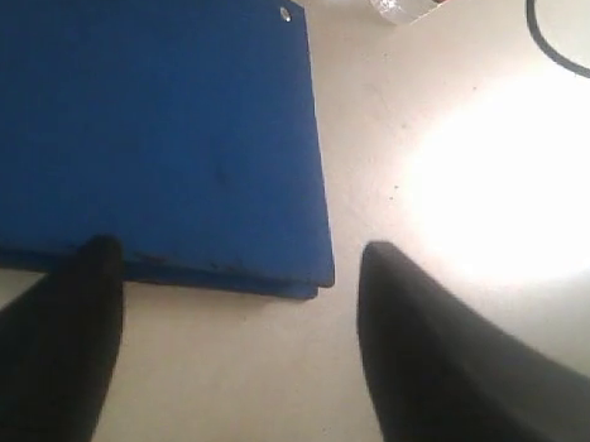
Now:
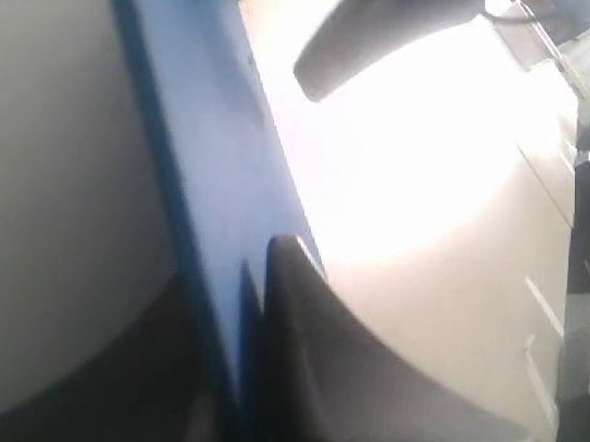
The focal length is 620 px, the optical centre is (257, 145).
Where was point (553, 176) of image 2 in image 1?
out of view
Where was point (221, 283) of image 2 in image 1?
moved
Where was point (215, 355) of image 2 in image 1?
on the gripper
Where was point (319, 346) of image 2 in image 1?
on the gripper
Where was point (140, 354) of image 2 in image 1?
on the gripper
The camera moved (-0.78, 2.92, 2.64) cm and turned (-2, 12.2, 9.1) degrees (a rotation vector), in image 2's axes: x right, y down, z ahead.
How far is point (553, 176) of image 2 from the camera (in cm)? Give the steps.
Match in image 1: out of view, so can't triangulate
Estimated depth ≈ 86.7 cm
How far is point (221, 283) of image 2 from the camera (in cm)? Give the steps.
Match in image 1: it moved, so can't triangulate
Estimated depth ≈ 9.3 cm
